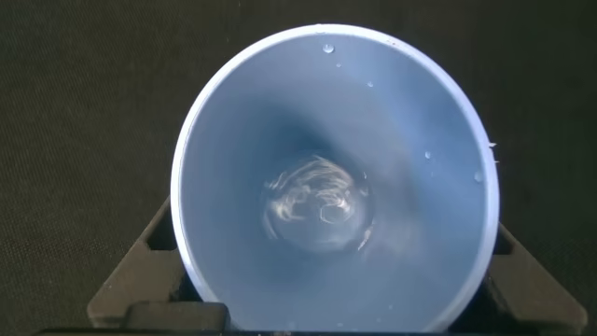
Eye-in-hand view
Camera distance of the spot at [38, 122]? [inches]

7.4 in from the camera.

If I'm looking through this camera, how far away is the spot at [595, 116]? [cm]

20.7 cm or so.

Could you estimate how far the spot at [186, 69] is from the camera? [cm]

That's 20.0 cm.

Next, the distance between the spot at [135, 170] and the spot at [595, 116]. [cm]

About 30.8 cm, straight-line.

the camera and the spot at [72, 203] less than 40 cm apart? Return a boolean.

True

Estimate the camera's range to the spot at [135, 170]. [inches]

About 7.3 in.

